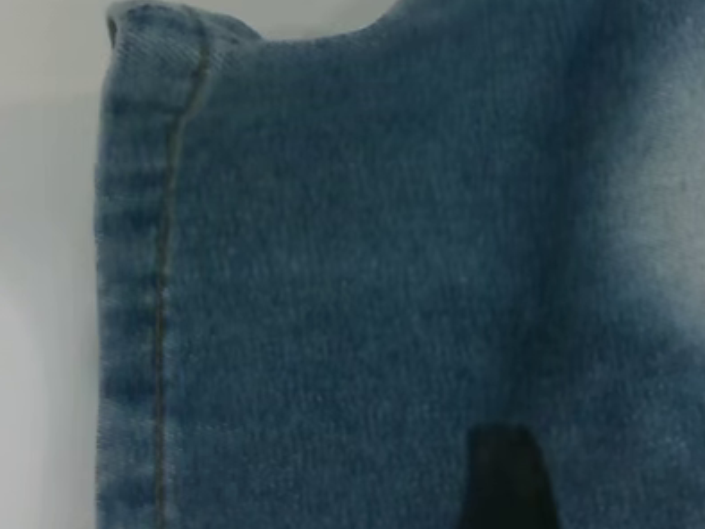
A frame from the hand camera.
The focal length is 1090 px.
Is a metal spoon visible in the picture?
No, there is none.
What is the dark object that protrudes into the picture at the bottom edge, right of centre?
Apparently a gripper fingertip
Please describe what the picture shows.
The picture shows a close view of blue denim fabric with a stitched hem, lying on a pale surface, with a dark gripper tip at the bottom edge.
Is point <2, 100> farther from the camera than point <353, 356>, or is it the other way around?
point <2, 100>
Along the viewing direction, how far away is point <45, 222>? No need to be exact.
27 cm
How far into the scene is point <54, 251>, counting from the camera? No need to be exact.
27 cm
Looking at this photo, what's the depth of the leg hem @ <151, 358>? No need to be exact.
24 cm
